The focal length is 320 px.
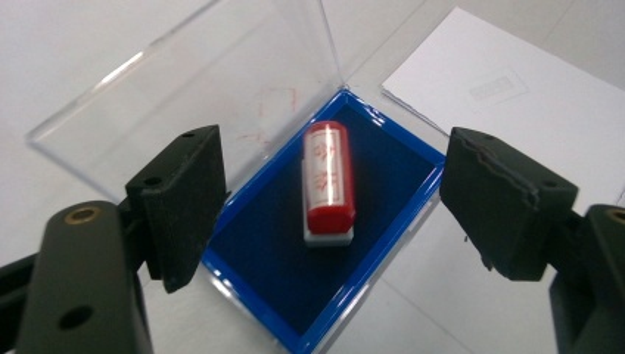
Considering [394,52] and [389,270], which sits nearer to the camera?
[389,270]

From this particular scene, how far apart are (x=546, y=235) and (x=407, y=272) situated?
108 mm

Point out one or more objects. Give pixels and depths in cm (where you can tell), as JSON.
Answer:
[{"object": "blue-lined case", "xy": [398, 158], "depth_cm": 18.6}, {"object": "red seal stamp", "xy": [329, 179]}]

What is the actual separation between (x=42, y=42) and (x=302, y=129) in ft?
0.73

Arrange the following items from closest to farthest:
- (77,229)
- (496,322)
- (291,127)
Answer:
(77,229)
(496,322)
(291,127)

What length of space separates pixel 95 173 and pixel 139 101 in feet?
0.19

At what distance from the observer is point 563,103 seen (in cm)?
21.2

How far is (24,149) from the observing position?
0.682ft

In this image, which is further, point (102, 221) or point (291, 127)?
point (291, 127)

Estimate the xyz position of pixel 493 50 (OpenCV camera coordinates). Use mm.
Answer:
(131, -92, 231)

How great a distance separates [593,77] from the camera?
22.1 cm

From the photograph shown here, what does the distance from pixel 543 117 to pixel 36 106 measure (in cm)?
34.5

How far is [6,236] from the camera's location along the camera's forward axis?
7.29 inches

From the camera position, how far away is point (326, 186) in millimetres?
137

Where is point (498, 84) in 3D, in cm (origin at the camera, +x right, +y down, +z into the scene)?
(12.8, -6.4, 21.9)

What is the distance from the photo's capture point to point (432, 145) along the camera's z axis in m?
0.20

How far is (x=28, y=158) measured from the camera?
8.08 inches

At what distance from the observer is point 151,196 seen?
0.07m
